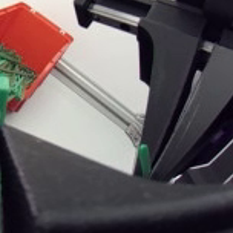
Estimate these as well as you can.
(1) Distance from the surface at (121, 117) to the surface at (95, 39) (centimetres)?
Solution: 20.0
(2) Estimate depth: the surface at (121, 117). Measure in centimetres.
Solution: 85.9
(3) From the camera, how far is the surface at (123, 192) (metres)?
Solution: 0.053
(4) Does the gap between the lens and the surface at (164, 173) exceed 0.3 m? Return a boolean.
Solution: False
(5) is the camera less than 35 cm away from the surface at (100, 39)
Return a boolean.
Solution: False
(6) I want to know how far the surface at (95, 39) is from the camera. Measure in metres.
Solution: 0.823
